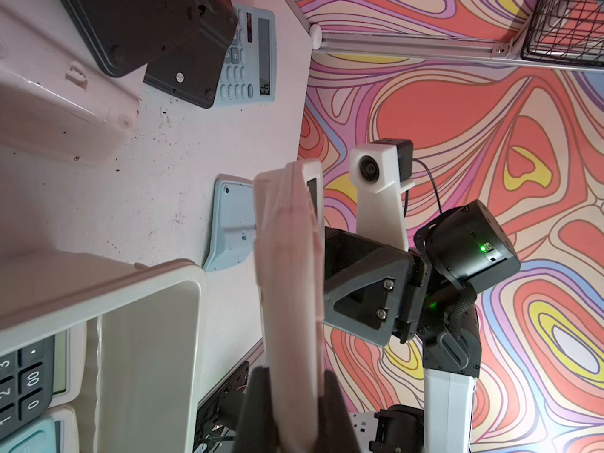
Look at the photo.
how far left right up down to get on the black calculator near column 1, row 408
A) 224 millimetres left; 112 millimetres up
B) 224 millimetres right; 112 millimetres down
C) 224 millimetres right; 112 millimetres up
D) 224 millimetres left; 112 millimetres down
=> D)
vertical gripper-frame offset to the light blue calculator near column 248, row 77?
A) 80 millimetres up
B) 80 millimetres down
=> A)
How much approach distance remains between the fingertips and the light blue calculator near column 248, row 77?
A) 885 millimetres
B) 419 millimetres
=> B)
how far away is the black calculator near column 1, row 408 from the camera in this shot
A) 364 millimetres
B) 203 millimetres
=> B)
lateral delta fingertips to the light blue calculator near column 248, row 77
A) 104 millimetres left
B) 104 millimetres right
=> A)
